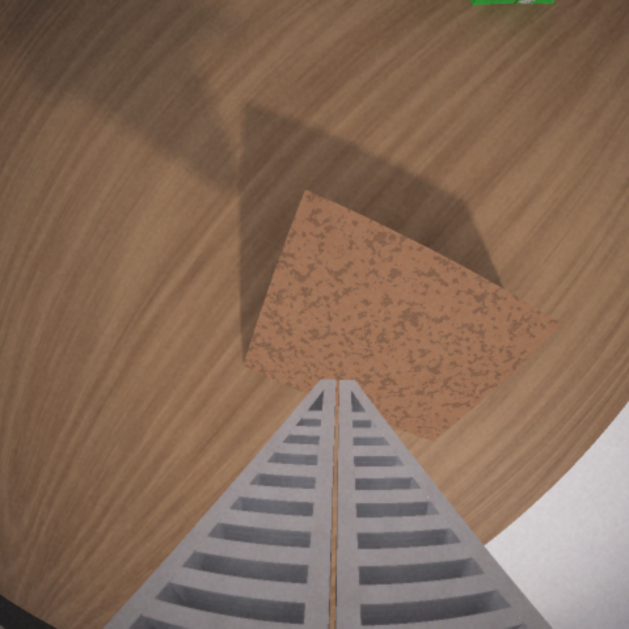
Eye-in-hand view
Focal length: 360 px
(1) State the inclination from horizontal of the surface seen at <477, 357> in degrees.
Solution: 29°.
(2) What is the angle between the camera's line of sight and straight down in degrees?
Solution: 12°.
